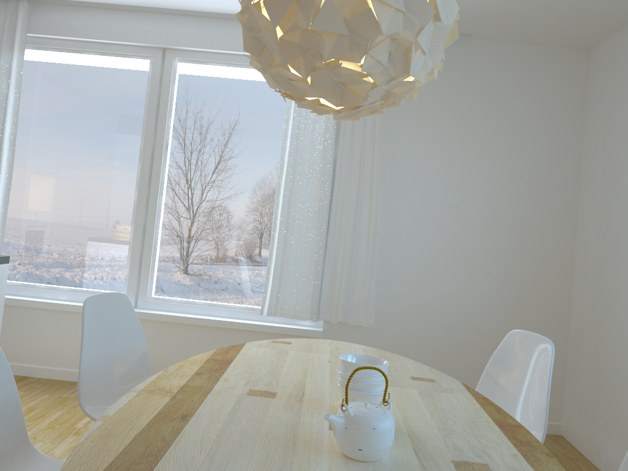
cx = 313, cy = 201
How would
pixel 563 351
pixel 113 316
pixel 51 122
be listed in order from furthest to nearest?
pixel 51 122
pixel 563 351
pixel 113 316

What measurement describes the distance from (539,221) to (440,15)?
9.20 ft

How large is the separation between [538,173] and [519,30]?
99cm

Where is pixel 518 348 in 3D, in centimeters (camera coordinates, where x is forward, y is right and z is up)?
(239, 90, -65)

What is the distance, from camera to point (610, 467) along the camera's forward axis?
309 centimetres

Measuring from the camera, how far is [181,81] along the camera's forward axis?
4031mm

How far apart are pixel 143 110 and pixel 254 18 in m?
2.83

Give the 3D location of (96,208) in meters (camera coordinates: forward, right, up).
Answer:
(4.01, -1.60, -0.06)

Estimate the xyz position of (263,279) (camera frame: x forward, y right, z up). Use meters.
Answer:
(3.94, -0.37, -0.57)

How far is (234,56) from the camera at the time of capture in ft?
13.1

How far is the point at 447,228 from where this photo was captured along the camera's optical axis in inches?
151

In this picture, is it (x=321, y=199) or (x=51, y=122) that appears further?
(x=51, y=122)

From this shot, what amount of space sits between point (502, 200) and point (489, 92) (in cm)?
78

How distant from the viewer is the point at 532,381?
226cm

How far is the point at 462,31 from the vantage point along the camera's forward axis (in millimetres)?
3758

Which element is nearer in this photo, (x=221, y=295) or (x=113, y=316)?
(x=113, y=316)

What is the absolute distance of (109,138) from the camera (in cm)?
403

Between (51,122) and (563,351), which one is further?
(51,122)

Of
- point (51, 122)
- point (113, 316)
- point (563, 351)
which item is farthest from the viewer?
point (51, 122)

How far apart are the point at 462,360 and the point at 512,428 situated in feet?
7.40

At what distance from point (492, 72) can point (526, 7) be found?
0.65m

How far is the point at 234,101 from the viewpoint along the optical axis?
13.2 ft

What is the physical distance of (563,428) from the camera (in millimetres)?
3705
